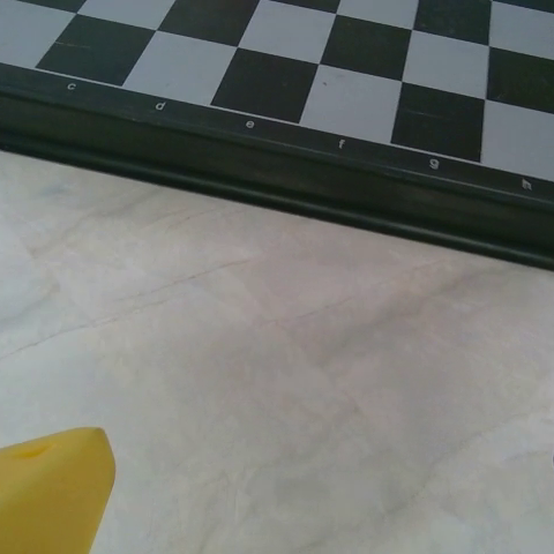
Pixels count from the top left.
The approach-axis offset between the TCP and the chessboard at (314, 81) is 6.2in.
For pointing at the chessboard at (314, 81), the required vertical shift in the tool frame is up.
